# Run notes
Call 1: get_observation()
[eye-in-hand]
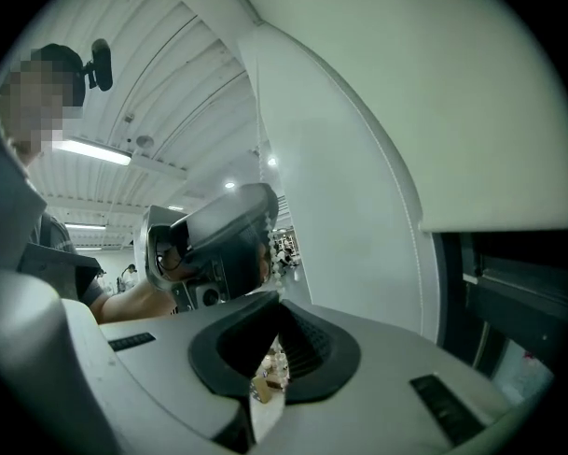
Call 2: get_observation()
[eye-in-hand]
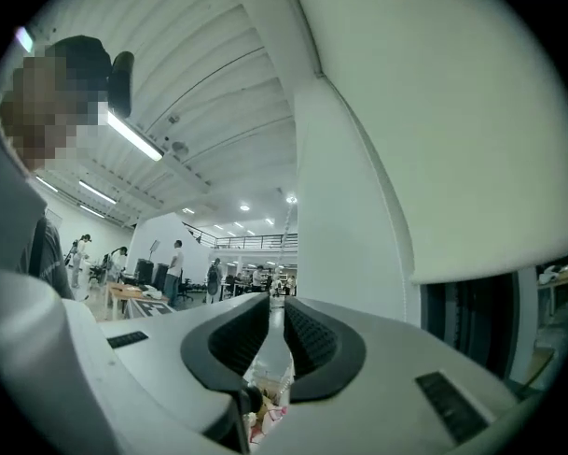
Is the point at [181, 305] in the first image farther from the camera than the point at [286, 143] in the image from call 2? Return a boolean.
False

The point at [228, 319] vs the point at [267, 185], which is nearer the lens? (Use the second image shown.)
point at [228, 319]

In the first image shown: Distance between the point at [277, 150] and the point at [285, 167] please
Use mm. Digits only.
49

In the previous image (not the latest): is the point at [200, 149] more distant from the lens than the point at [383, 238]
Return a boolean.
True

